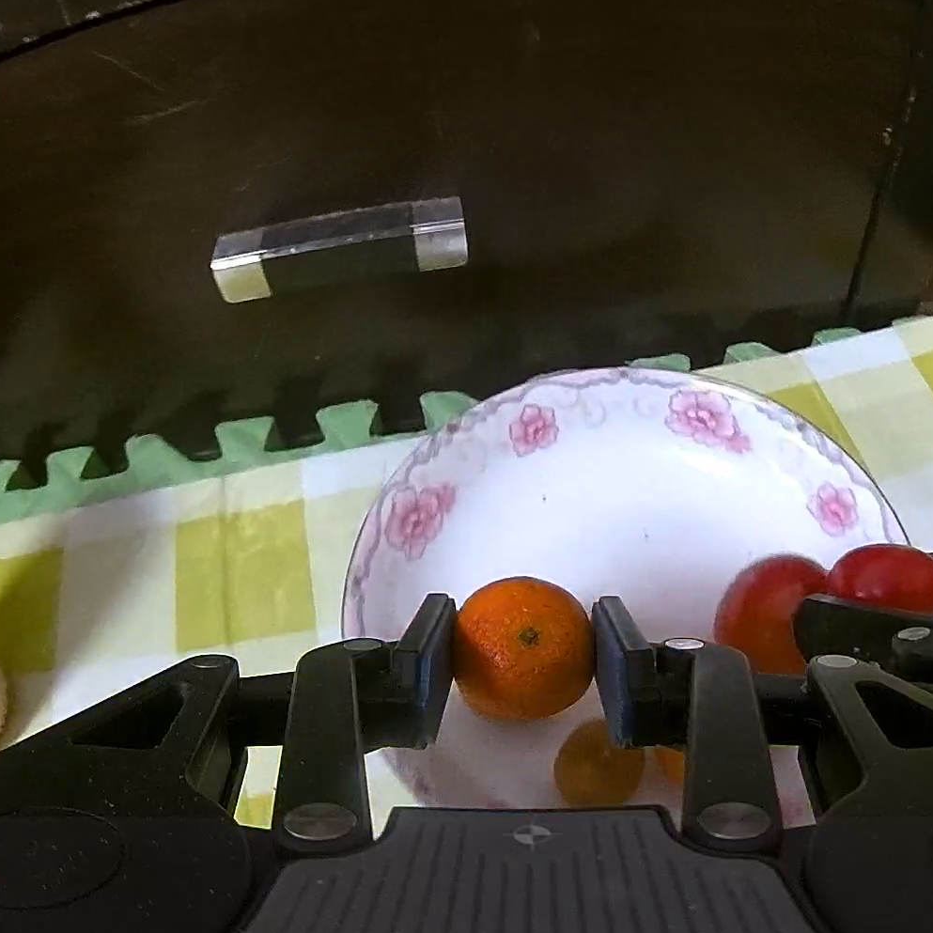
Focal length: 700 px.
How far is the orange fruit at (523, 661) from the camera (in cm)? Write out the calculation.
True span: about 3.0 cm
Edges: (523, 577), (523, 719)
Span in pixels = 719 - 577 = 142 px
Distance from the camera = focal length * true span / span in pixels = 700 * 3.0 / 142 = 14.8 cm
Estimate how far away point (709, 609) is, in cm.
22.9
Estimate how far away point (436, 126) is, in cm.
21.9
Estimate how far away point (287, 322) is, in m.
0.263
